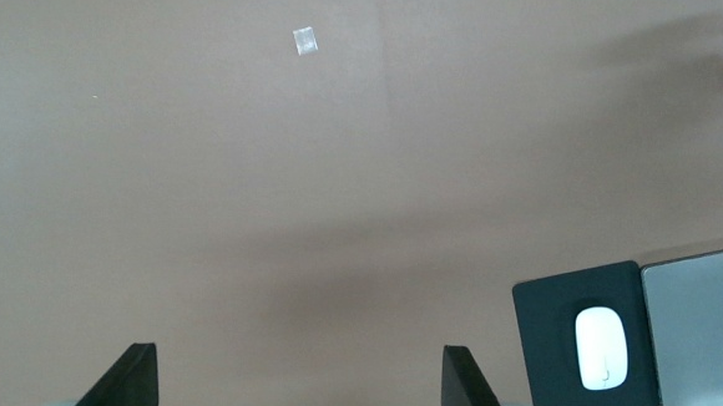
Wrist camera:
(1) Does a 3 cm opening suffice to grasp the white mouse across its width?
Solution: Nope.
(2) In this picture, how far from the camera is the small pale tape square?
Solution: 59.6 cm.
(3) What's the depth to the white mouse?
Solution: 61.3 cm.
